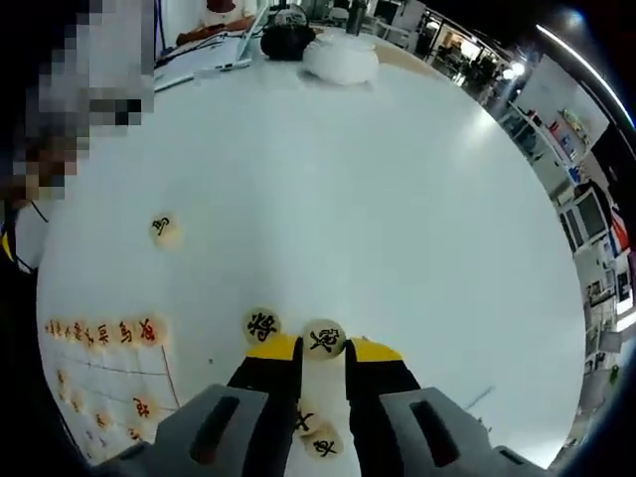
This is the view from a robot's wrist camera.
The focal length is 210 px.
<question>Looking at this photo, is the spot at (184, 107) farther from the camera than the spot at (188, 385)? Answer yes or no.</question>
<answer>yes</answer>
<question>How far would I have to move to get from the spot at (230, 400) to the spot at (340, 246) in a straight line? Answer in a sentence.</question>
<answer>It's about 13.4 cm.</answer>
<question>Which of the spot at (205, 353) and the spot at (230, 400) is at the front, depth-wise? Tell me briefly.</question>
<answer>the spot at (230, 400)</answer>
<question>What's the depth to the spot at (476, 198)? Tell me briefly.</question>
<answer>About 22.3 cm.</answer>
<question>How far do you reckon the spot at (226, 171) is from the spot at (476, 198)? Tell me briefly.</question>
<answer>approx 30.3 cm</answer>
